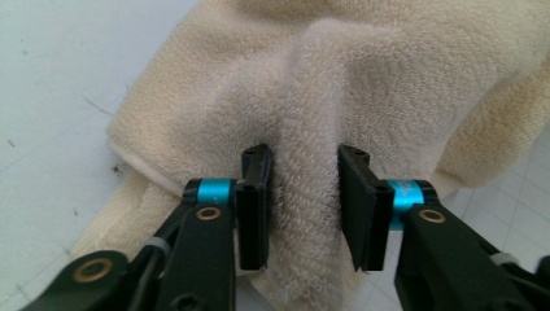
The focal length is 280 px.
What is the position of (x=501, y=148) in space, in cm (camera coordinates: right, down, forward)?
(10.6, -0.3, 13.1)

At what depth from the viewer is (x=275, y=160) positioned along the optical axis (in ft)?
0.314

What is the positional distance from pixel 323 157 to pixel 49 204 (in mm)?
132

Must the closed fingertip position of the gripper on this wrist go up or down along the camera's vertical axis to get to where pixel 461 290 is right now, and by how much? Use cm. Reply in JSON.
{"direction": "down", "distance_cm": 1.7}

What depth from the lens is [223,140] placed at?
11.2 centimetres

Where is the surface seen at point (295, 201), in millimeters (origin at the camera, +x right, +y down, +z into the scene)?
(6, 15, 90)

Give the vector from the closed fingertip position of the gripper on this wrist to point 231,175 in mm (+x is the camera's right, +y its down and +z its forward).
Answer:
(-27, 1, 1)

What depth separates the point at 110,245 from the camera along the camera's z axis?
0.103 m

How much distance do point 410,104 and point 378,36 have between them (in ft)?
0.088

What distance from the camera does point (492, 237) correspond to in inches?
5.96

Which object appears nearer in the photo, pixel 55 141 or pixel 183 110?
pixel 183 110

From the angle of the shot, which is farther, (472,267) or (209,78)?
(209,78)

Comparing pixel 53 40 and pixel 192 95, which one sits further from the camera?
pixel 53 40

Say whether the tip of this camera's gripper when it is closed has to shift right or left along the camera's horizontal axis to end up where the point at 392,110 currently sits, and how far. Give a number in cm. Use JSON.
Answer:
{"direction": "right", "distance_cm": 3.3}

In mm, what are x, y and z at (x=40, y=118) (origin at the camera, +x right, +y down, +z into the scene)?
(-131, -21, 156)

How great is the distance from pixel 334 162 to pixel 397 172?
34 mm

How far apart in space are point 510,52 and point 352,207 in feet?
0.250

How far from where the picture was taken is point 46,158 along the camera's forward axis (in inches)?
5.68

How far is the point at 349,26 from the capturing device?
11.1 centimetres

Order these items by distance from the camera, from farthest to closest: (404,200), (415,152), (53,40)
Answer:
(53,40) > (415,152) > (404,200)

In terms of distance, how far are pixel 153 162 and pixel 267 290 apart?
0.068 metres

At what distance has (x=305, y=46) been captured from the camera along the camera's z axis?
0.106m

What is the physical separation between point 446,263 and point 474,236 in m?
0.016

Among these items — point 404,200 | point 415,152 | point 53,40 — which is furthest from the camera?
point 53,40

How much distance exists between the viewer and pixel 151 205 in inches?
4.53

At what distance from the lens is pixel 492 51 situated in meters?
0.093

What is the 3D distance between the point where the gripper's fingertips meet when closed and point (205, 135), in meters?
0.041
